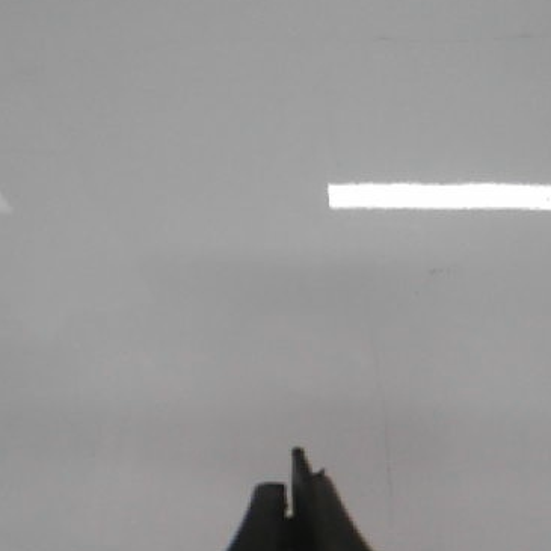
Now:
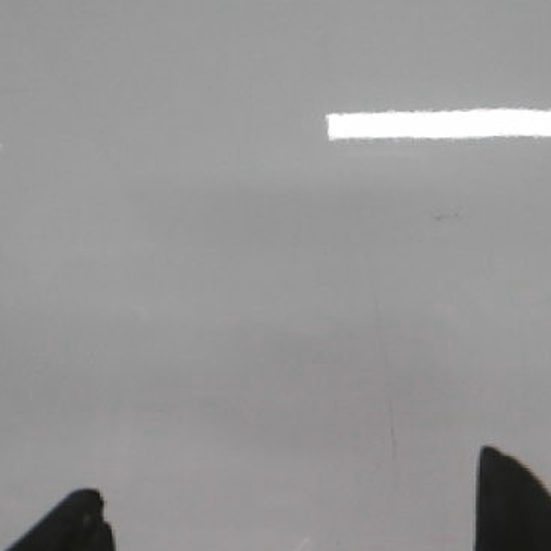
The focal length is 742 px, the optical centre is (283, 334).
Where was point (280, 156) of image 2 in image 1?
[283, 223]
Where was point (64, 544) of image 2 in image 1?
on the gripper
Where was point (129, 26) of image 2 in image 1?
[141, 99]
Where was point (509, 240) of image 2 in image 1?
[507, 309]
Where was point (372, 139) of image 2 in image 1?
[372, 209]
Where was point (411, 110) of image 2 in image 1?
[410, 183]
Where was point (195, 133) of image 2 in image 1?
[201, 200]
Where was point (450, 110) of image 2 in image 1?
[448, 183]
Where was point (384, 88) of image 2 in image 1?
[384, 161]
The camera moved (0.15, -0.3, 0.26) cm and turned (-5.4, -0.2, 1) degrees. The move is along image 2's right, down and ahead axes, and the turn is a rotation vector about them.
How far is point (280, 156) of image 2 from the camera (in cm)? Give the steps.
Same point in image 1: (283, 223)
Lens distortion: small
With the camera's turn undone = (283, 223) rotated by (5.4, 0.2, -1) degrees = (283, 150)
Shift in y = 150 - 156 = -6 px, too small to triangulate
Estimated depth ≈ 30.2 cm
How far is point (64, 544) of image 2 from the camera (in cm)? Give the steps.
Same point in image 1: it moves with the camera, so can't triangulate
Estimated depth ≈ 9.4 cm
